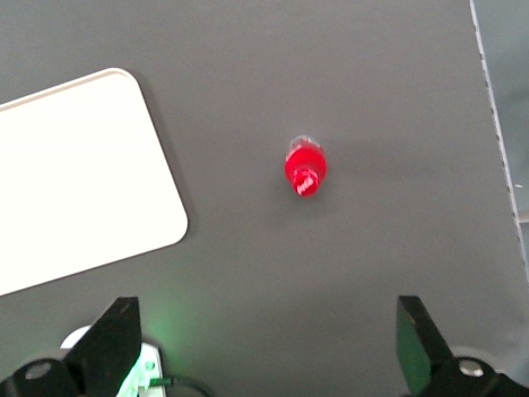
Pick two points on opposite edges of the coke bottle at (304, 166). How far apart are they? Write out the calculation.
Actual size ≈ 5.7 cm
Endpoints: (286, 154), (324, 180)
Apparent size = √((324 - 286)² + (180 - 154)²) = 46 px
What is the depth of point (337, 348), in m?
0.680
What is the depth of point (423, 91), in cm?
61.6
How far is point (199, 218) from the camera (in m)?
0.647
